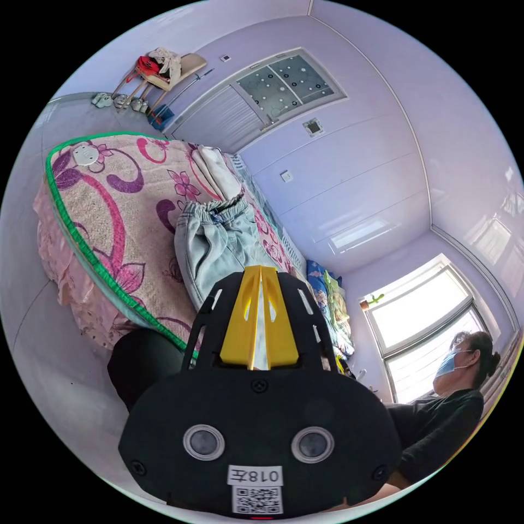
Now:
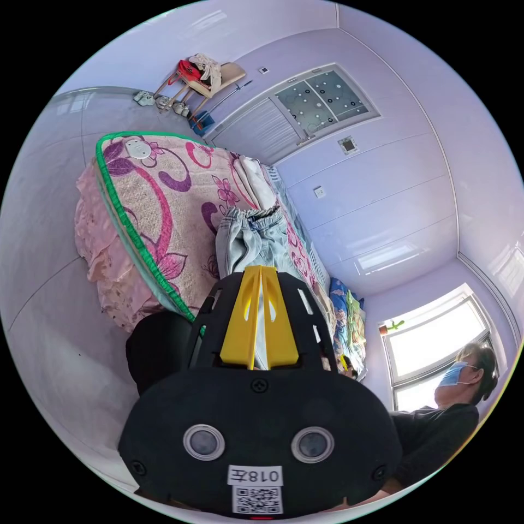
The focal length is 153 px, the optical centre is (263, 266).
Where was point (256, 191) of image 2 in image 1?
[219, 181]
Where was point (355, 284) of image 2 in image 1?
[331, 264]
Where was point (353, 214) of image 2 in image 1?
[322, 195]
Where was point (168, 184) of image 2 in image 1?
[117, 187]
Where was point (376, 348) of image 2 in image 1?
[360, 323]
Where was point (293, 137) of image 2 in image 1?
[257, 122]
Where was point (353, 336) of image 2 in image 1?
[336, 315]
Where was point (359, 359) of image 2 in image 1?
[345, 336]
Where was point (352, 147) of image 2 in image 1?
[317, 128]
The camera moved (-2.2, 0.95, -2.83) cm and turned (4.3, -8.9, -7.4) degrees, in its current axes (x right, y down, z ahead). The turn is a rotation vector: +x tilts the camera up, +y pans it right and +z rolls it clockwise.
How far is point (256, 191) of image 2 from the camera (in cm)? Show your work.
In image 1: (219, 181)
Lens distortion: too large to triangulate
Depth ~ 69.1 cm
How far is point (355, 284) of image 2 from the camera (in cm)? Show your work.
In image 1: (331, 264)
Lens distortion: too large to triangulate
Depth ~ 201.3 cm
